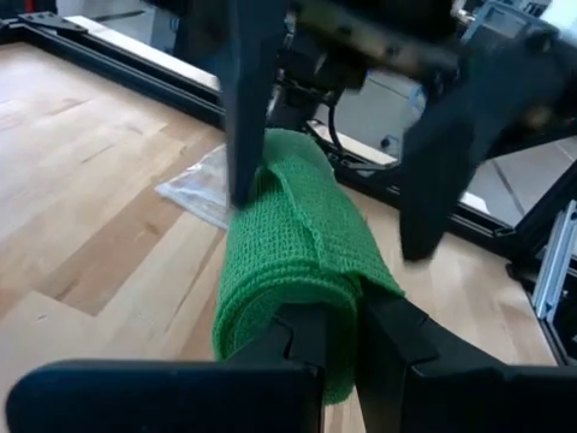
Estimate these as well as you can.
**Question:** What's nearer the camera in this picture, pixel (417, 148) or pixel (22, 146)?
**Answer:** pixel (417, 148)

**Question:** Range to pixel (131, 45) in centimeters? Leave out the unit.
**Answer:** 62.0

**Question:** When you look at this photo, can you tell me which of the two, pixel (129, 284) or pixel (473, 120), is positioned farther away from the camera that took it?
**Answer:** pixel (129, 284)

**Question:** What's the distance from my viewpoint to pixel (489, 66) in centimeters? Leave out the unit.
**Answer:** 13.6

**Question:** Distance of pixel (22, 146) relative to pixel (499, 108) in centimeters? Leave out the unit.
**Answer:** 39.2

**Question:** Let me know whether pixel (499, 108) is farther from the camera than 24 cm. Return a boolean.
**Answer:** False

